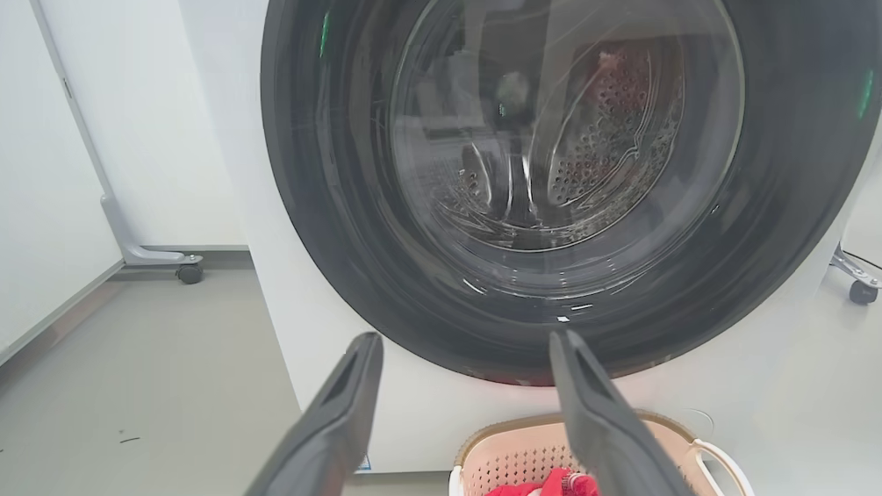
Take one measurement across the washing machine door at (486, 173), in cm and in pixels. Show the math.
Physical size ≈ 45.2 cm
Edges: (273, 173), (857, 173)
Size in pixels = 857 - 273 = 584 px
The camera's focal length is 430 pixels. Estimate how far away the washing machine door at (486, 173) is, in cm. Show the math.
Distance = focal length * physical size / size in pixels = 430 * 45.2 / 584 = 33.3 cm
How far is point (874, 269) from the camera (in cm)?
109.4
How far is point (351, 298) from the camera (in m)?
0.40
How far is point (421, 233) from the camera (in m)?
0.41
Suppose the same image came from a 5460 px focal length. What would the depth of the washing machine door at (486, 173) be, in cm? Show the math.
Distance = focal length * physical size / size in pixels = 5460 * 45.2 / 584 = 422.6 cm
